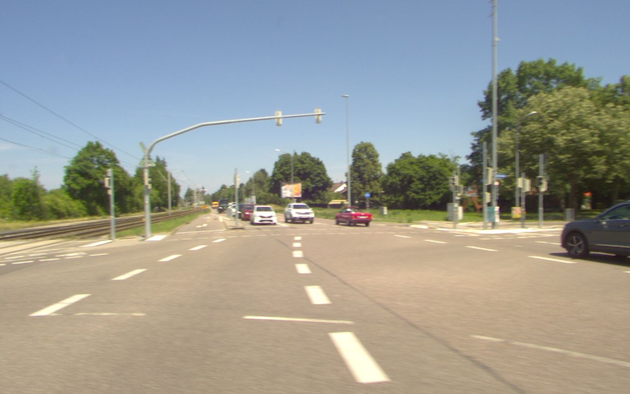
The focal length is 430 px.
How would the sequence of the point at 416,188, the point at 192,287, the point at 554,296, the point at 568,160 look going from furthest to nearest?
1. the point at 416,188
2. the point at 568,160
3. the point at 192,287
4. the point at 554,296

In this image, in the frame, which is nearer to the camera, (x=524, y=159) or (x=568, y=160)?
(x=568, y=160)

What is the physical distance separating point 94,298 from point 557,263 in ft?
34.9

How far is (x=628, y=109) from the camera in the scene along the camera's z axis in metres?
43.9

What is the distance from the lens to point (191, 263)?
440 inches

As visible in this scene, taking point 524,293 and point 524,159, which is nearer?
point 524,293

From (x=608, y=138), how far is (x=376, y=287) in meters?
37.9

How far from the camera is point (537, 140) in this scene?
37708mm

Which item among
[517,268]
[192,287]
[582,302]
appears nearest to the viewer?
[582,302]

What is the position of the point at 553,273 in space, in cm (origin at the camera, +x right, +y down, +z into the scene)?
(529, 163, 942)

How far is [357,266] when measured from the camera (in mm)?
10304

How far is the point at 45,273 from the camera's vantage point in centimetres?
1021

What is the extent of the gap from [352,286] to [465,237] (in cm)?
1377

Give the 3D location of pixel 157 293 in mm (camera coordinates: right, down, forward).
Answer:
(-2750, 1623, 7439)

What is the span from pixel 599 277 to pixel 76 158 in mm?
66656

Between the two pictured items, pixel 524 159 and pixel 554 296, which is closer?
pixel 554 296

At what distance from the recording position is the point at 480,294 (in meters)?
7.06

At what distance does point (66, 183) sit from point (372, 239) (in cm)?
5652

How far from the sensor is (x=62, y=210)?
171 feet

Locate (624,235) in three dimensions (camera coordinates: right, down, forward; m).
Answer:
(7.69, 0.93, 10.59)

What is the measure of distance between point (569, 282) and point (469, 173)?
61303 mm

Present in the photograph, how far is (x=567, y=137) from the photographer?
117ft

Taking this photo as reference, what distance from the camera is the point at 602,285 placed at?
8005 mm
